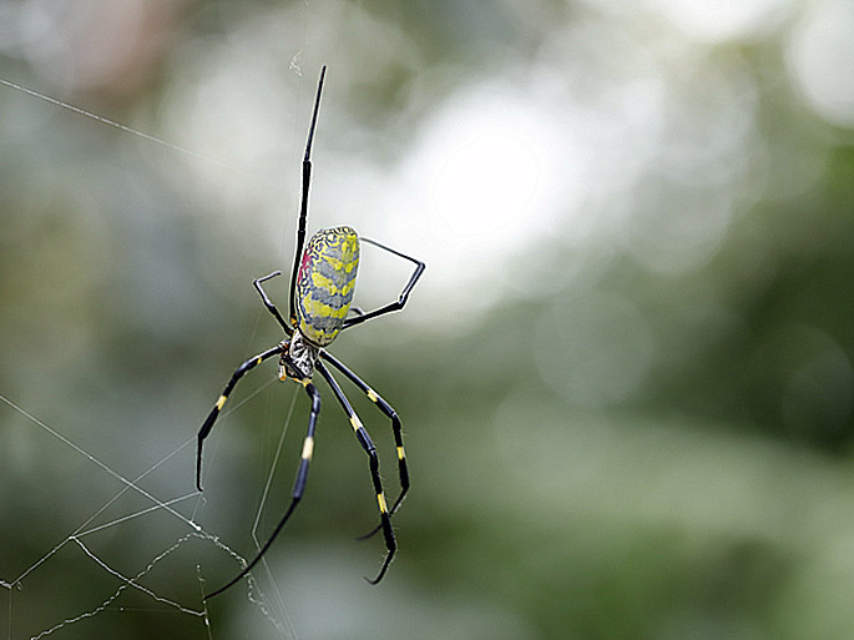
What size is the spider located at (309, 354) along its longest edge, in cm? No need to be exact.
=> 9
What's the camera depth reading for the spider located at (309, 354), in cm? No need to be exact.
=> 22
